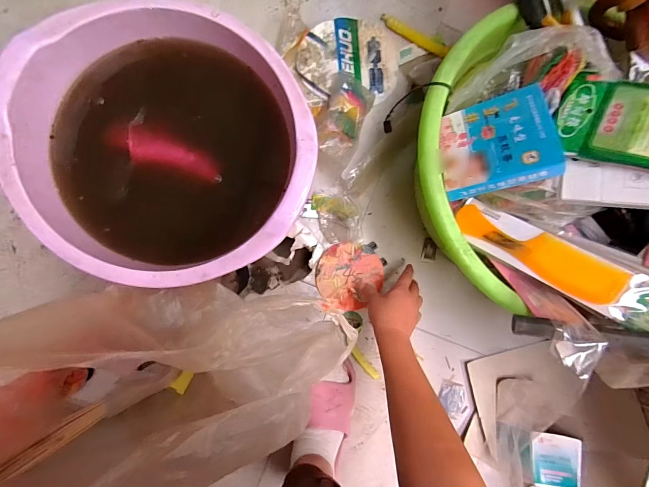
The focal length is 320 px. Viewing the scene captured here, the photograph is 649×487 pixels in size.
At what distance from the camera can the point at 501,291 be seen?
43.5cm

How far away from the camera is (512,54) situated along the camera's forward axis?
0.400m

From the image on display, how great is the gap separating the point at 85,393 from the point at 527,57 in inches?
30.66

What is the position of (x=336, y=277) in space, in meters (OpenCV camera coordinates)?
(0.023, 0.063, 0.603)

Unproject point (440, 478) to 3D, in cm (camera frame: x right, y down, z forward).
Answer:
(11.3, 22.7, 31.1)

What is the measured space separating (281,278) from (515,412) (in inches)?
20.82

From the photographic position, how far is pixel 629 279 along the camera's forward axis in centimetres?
38.7

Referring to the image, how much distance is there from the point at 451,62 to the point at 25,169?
0.576 metres

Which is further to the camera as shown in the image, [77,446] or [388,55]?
[388,55]

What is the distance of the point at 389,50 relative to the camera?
2.075 ft

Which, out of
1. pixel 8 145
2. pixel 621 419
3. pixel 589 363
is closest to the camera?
pixel 589 363

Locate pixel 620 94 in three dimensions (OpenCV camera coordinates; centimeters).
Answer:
(36.5, -18.4, 39.7)

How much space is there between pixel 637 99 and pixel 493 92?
0.160m

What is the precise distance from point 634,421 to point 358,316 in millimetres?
483

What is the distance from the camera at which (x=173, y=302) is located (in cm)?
42.2

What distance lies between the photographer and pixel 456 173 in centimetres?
43.6

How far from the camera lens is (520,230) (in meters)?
0.445

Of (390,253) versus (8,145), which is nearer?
(8,145)

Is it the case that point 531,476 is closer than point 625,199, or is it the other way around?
point 625,199

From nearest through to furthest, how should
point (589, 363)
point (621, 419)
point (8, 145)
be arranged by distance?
point (589, 363) → point (8, 145) → point (621, 419)

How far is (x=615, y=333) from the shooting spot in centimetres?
36.5

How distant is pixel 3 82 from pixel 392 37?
0.611 metres

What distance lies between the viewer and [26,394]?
41.1 centimetres
